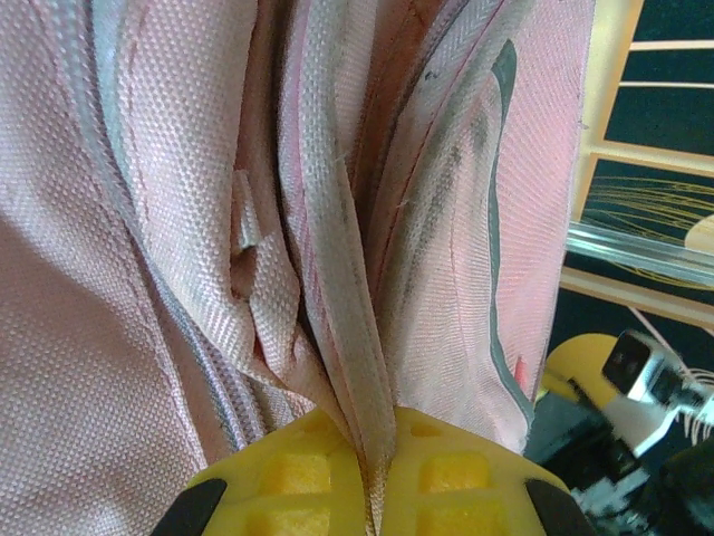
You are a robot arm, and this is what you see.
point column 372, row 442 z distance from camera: 0.074 m.
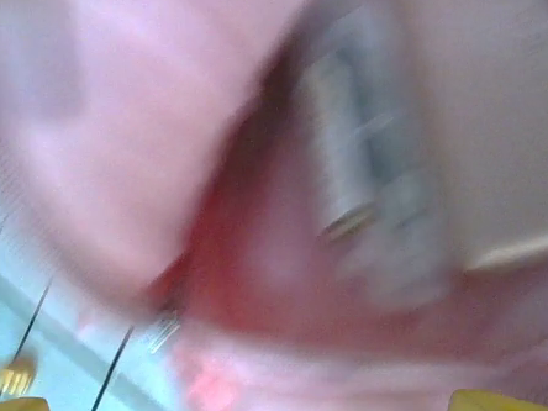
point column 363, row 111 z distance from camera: 0.194 m.
